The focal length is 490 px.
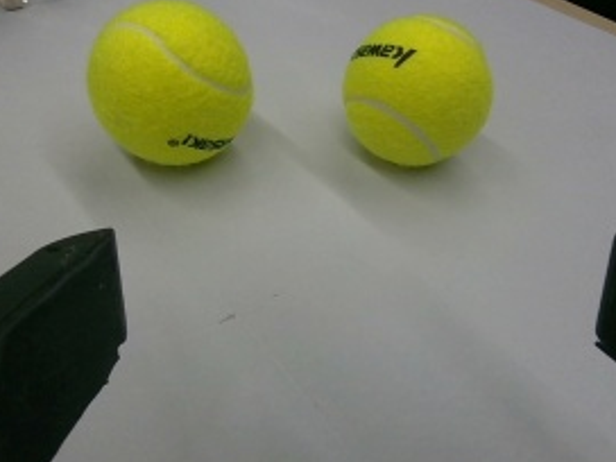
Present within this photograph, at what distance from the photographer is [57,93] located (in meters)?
0.248

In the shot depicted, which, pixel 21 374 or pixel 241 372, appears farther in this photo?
pixel 241 372

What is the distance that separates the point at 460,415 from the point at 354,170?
0.387 ft

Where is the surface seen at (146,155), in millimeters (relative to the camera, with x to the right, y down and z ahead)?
(-65, -30, 197)

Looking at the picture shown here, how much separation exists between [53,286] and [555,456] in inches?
6.03

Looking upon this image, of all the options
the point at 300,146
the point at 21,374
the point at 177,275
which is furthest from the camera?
the point at 300,146

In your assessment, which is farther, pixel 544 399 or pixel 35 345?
pixel 544 399

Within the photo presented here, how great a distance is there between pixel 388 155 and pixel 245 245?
75 mm

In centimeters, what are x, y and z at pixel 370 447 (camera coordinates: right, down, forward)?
(1.9, 6.5, 14.8)

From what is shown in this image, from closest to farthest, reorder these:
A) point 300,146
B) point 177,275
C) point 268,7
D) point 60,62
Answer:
1. point 177,275
2. point 300,146
3. point 60,62
4. point 268,7

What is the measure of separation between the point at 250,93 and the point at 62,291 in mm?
150

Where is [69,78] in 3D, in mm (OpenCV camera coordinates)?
(-125, -80, 258)

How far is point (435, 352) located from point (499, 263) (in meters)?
0.054

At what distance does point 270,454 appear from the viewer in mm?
144

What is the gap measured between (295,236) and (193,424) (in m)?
0.082

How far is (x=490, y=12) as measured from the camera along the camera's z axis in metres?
0.380

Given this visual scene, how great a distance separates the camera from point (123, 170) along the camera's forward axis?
0.707 ft

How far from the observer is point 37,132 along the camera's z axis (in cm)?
22.7

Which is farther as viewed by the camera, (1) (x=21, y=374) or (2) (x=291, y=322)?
(2) (x=291, y=322)

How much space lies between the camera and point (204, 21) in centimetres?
18.5

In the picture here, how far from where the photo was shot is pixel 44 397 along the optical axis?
0.066 metres

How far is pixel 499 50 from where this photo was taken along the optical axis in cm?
33.5

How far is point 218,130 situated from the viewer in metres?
0.194
